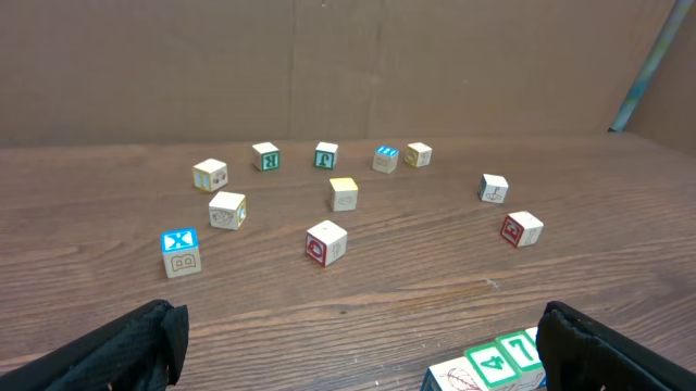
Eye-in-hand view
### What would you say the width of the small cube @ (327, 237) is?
4.4 cm

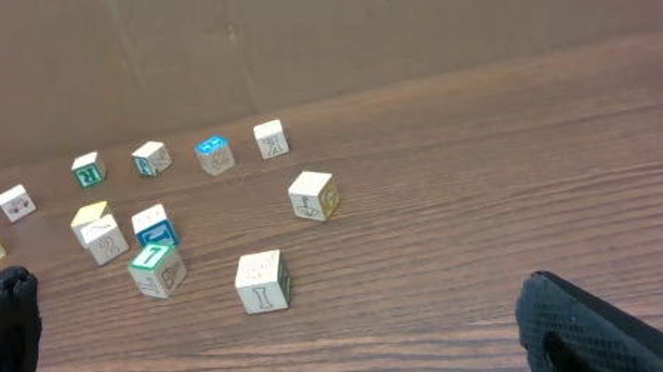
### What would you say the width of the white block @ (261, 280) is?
3.8 cm

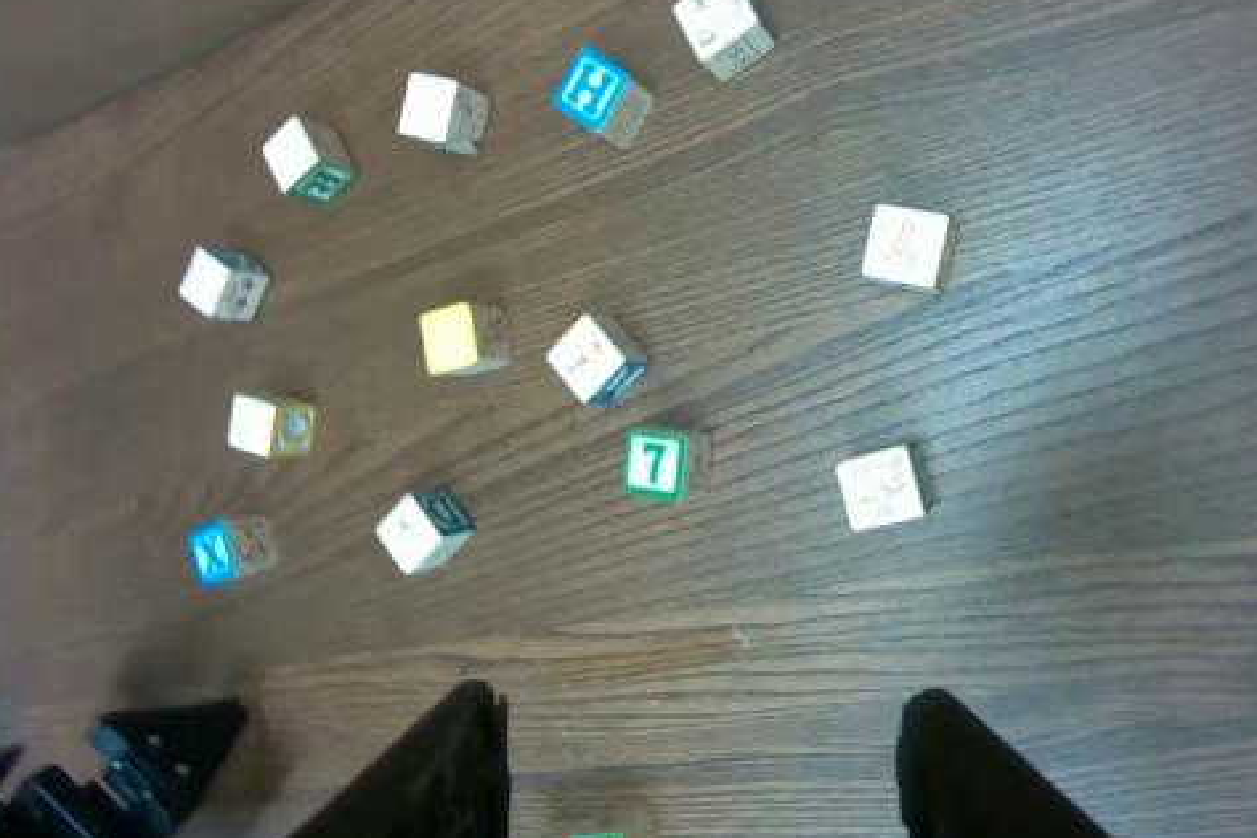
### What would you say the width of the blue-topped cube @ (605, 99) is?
3.9 cm

